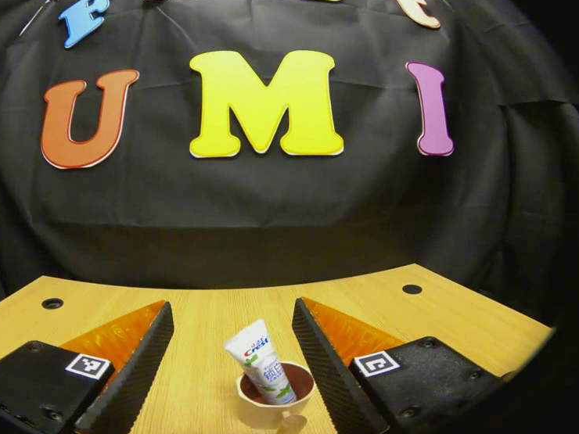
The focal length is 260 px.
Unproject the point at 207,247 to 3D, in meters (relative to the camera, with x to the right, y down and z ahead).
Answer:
(-0.179, 0.079, 0.530)

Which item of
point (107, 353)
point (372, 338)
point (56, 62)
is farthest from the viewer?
point (56, 62)

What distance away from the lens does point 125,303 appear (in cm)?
41.9

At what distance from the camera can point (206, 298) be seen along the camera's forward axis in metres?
0.51

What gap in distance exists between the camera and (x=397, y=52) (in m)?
0.55

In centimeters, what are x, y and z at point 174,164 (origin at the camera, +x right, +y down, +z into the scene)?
(-24.2, -12.6, 47.8)

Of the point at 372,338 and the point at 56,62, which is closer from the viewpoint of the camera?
the point at 372,338

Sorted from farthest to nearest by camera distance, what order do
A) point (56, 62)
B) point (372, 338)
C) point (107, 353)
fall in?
point (56, 62)
point (372, 338)
point (107, 353)

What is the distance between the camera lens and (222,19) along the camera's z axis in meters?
0.45

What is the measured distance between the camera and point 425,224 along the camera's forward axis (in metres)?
0.69

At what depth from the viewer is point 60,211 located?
0.41 m

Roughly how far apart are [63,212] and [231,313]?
481 millimetres

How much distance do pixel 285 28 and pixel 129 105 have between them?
0.47 m

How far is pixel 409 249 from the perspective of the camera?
0.69m

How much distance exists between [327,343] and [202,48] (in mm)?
673

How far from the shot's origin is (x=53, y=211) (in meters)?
0.41

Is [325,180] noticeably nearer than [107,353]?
No

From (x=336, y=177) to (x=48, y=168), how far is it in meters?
0.71

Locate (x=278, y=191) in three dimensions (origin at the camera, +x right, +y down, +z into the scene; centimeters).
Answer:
(-2.4, -6.2, 54.5)

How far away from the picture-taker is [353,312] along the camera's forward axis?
1.571ft

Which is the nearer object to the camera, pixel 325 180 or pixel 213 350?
pixel 213 350

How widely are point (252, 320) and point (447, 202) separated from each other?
2.237 ft

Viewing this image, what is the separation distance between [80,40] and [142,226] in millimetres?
679
